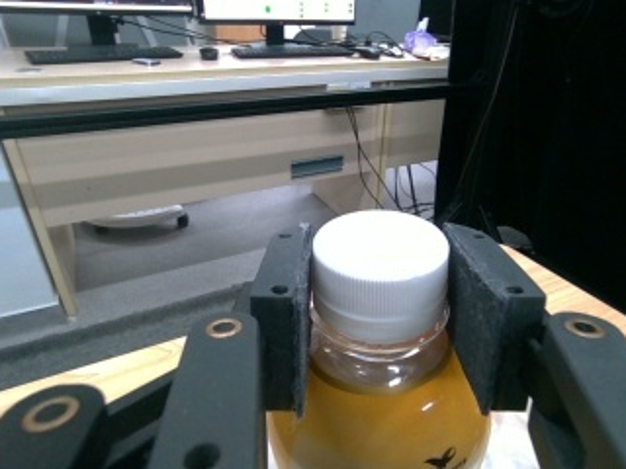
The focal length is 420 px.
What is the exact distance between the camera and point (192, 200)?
146.3 cm

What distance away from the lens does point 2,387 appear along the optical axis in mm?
1185

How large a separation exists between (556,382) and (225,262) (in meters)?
1.696

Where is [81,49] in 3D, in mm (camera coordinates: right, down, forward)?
(-749, -599, 1393)

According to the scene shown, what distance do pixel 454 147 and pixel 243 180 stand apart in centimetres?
75.3

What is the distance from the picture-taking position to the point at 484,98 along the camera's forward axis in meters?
1.363

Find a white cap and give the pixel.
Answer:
(378,258)

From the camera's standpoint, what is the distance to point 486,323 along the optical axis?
0.238 ft

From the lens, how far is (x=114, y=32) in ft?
4.718

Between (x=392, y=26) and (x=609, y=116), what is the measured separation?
1413 mm

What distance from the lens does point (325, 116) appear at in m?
1.512

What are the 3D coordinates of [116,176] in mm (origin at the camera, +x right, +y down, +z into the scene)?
(-599, -176, 1315)

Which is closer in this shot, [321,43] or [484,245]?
[484,245]

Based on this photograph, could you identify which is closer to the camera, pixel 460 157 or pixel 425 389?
pixel 425 389

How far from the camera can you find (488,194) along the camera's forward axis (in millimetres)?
1541

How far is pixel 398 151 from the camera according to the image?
171.7 centimetres

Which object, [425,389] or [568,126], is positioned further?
[568,126]

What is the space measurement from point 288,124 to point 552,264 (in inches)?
42.45
